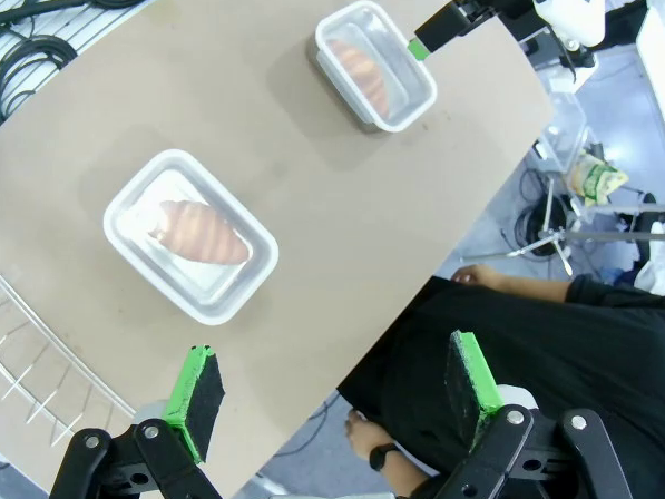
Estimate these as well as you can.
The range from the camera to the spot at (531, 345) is 18.7 inches.
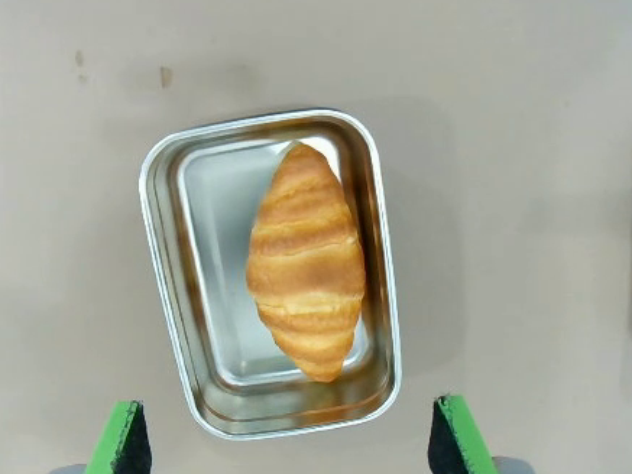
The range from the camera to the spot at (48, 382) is 13.5 inches.
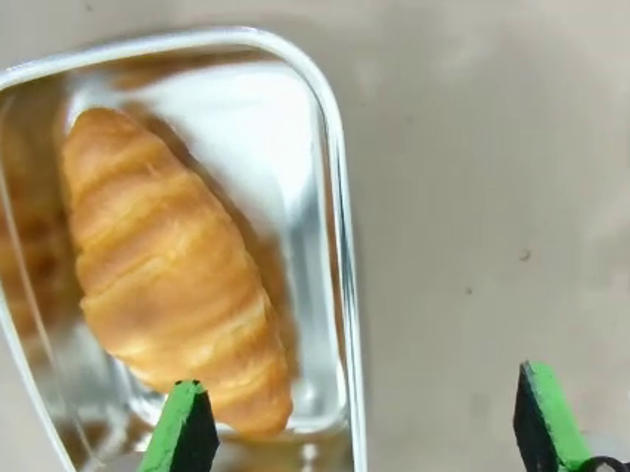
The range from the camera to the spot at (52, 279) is 7.6 inches.
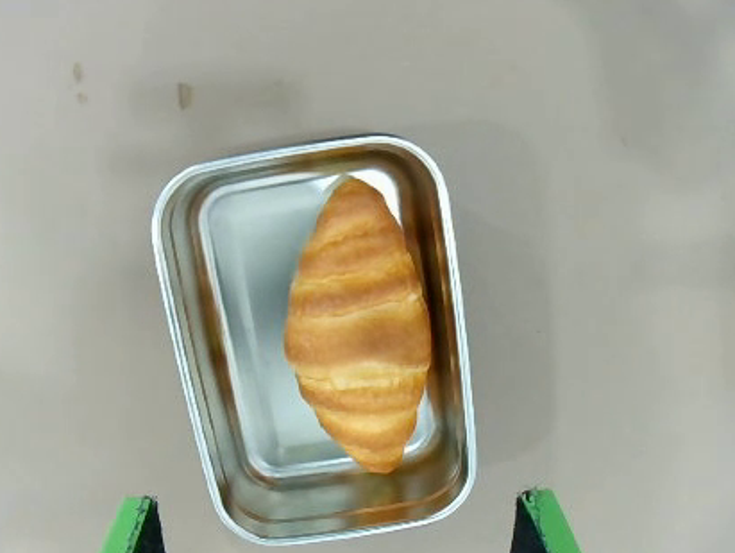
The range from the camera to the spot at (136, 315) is 12.9 inches.
